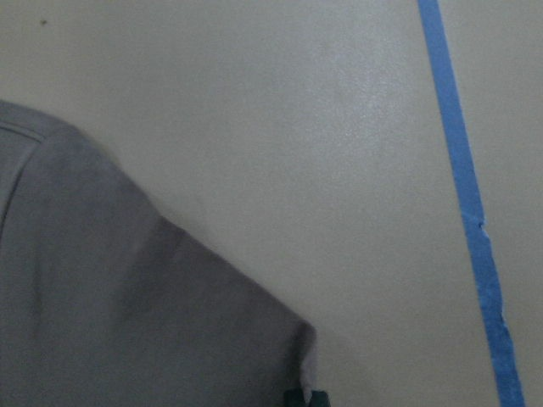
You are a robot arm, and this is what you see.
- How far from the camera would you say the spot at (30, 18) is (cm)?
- Around 23.3 cm.
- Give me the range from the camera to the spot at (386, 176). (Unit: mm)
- Around 189 mm.
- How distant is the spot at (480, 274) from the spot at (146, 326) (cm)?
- Around 15.5 cm.
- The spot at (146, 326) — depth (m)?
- Around 0.186 m.
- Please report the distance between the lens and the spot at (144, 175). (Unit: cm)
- Around 20.3 cm.
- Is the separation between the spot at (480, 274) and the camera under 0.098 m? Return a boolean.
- False
